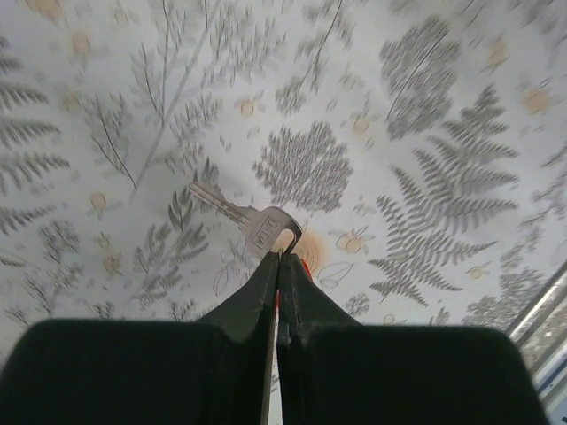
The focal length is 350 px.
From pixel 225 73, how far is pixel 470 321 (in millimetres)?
252

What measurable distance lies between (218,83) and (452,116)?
0.151 metres

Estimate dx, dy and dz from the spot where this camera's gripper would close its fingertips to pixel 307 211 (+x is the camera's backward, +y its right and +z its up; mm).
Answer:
(-79, 18, 23)

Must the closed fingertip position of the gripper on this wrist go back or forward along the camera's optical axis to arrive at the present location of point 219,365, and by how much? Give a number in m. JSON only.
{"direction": "back", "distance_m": 0.114}

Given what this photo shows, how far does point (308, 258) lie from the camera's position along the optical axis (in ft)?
0.775

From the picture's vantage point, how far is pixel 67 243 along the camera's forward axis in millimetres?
214

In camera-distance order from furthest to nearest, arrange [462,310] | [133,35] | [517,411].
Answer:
[462,310] > [133,35] > [517,411]

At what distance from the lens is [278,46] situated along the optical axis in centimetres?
20.1

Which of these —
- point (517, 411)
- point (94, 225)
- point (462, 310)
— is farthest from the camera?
point (462, 310)

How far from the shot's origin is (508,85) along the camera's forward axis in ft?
0.734

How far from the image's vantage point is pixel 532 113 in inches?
9.06

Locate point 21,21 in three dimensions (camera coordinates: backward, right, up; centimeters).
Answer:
(-18.3, -14.2, 10.5)

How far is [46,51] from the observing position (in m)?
0.188

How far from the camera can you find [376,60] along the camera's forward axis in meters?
0.210

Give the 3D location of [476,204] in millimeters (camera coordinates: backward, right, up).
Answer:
(-242, 135, 9)

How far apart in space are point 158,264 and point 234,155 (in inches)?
3.42

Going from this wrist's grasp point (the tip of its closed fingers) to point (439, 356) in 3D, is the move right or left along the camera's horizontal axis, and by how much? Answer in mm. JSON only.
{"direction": "right", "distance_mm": 18}

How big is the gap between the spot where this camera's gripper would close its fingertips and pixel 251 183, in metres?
0.082

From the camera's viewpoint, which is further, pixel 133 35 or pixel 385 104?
pixel 385 104

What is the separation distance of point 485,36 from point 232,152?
6.89 inches

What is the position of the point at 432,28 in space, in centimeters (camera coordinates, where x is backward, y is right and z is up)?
(-20.9, 9.0, 11.6)

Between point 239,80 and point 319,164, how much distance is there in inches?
2.77

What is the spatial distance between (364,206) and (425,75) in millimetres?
91

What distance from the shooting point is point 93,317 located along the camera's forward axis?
0.228m

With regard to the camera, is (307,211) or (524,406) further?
(307,211)

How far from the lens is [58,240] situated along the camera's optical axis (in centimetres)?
21.3

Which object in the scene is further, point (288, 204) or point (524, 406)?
point (288, 204)
